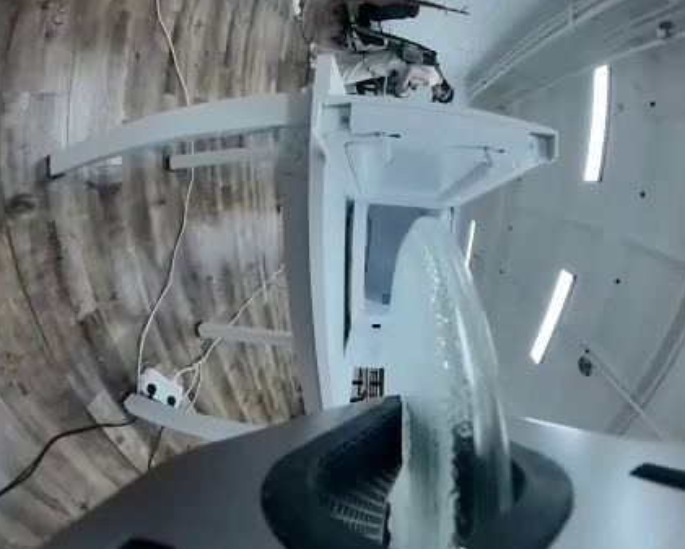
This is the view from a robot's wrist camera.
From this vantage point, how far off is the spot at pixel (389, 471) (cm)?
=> Approximately 9.3cm.
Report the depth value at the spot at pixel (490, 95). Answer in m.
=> 3.894m.
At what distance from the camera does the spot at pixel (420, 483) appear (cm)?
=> It's roughly 8.3cm from the lens.
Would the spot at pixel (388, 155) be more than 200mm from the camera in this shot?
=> Yep
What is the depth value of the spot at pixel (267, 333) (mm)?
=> Approximately 1096mm.
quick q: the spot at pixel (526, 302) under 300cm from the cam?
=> Nope
